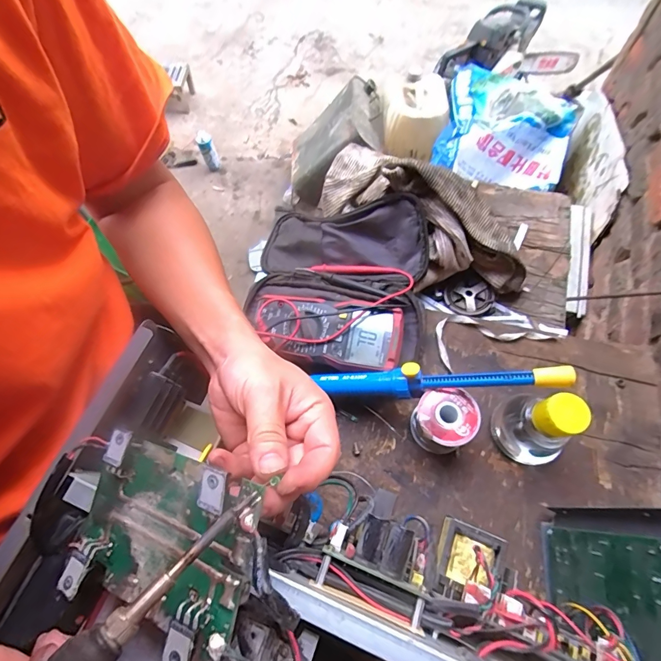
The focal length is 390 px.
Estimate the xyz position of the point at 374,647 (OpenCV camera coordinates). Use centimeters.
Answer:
(2.5, 18.1, 22.2)

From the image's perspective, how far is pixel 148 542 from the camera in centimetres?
22.1

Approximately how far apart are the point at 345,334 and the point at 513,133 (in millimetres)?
1050

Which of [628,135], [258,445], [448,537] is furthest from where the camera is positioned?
[628,135]

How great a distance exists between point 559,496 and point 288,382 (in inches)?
14.19

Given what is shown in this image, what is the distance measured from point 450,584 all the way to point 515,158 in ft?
4.241

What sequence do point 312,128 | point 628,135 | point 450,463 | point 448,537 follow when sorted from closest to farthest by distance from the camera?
point 448,537 < point 450,463 < point 628,135 < point 312,128

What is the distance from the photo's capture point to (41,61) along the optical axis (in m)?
0.216

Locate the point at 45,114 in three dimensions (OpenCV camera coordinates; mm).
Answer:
(-166, -126, 227)

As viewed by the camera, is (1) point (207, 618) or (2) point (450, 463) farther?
(2) point (450, 463)

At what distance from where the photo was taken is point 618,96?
3.523 ft

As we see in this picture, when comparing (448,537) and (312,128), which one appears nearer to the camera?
(448,537)

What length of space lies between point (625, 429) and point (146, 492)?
1.660ft

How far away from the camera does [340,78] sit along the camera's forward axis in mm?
2307

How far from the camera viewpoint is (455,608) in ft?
0.775

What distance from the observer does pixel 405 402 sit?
0.478 meters

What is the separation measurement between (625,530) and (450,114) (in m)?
1.384

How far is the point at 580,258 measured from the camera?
102.7 cm

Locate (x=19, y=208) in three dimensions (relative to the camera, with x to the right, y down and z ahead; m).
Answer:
(-0.181, -0.071, 0.227)

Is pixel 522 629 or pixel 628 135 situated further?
pixel 628 135

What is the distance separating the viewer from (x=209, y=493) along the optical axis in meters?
0.195

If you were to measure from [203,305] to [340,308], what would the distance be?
19.1 cm

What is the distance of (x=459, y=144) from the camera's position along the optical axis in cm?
119.3
